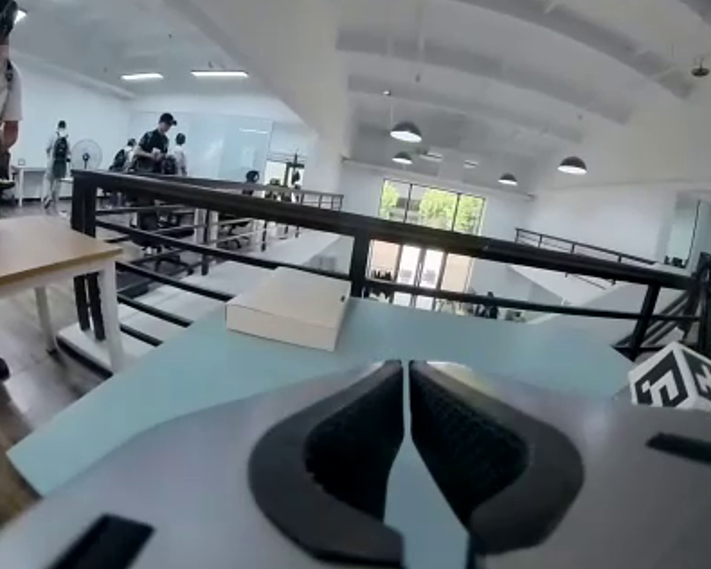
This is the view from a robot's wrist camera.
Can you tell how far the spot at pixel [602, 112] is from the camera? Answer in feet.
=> 9.8 feet
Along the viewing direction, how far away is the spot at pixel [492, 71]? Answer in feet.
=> 10.2 feet
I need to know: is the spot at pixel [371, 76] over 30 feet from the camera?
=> no
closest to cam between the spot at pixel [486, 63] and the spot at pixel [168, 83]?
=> the spot at pixel [486, 63]
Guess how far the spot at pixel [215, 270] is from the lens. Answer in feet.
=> 8.9 feet
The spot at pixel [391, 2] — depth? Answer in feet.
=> 7.3 feet
